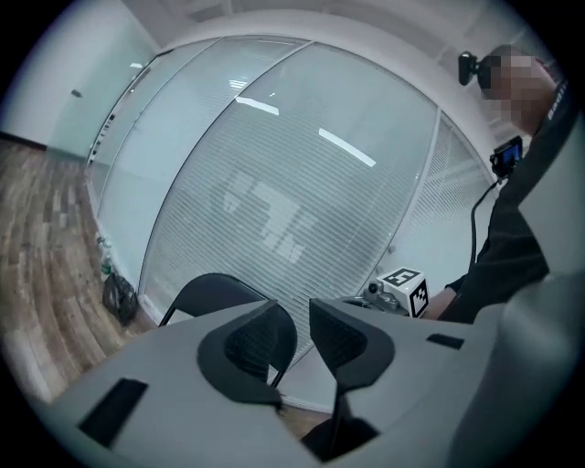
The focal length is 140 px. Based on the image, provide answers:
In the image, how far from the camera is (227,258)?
2.146ft

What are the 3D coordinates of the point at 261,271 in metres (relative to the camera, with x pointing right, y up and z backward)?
(-0.152, -0.177, -0.632)

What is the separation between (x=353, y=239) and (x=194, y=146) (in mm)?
987

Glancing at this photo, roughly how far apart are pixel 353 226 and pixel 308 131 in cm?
50.8

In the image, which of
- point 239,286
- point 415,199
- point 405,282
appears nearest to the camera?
point 405,282

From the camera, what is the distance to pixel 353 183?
1.899 feet

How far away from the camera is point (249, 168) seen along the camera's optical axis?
23.81 inches

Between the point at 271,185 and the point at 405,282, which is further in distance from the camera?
the point at 271,185

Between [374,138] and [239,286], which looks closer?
[239,286]

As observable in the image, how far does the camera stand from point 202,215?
2.091 ft

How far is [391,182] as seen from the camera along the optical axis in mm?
567

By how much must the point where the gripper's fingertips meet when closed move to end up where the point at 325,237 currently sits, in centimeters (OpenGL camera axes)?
(13.3, 4.3, -48.7)

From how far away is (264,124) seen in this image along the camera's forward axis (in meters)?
0.59

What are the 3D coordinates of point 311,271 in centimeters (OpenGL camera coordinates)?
(7.8, -16.4, -60.5)

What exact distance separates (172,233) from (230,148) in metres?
0.58

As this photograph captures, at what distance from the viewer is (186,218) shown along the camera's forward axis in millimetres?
641

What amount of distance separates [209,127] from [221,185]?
389mm

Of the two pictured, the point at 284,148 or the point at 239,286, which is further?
the point at 284,148

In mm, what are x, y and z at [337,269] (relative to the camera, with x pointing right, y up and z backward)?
(198, -156, -595)

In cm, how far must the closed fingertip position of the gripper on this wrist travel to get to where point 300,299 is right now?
56.1

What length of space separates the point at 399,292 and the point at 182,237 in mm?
921

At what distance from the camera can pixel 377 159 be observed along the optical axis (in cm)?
56.7

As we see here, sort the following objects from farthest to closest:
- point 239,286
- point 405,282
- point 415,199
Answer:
point 415,199 > point 239,286 > point 405,282

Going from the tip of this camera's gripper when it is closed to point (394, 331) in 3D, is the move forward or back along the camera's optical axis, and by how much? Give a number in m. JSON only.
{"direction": "back", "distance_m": 0.059}

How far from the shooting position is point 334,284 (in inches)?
23.30

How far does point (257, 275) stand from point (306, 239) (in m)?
0.29

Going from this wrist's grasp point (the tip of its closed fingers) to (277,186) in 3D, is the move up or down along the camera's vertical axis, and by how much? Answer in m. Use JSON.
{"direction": "up", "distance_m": 0.276}
